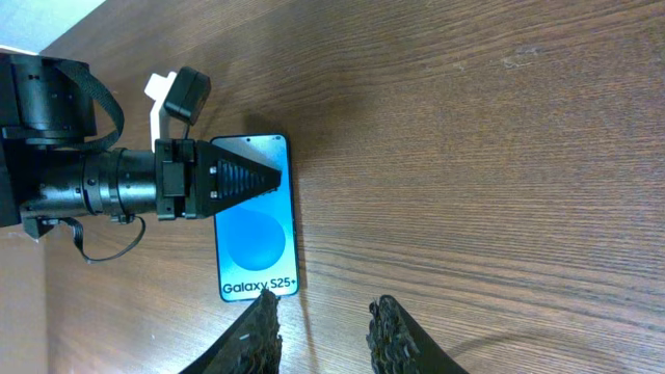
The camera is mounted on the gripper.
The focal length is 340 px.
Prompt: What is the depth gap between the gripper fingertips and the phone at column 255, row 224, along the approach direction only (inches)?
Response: approx. 8.1in

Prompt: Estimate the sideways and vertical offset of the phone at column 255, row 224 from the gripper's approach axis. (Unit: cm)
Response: left 7.3cm, down 9.7cm

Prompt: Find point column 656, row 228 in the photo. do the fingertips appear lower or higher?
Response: lower

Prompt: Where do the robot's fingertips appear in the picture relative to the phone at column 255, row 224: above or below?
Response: below

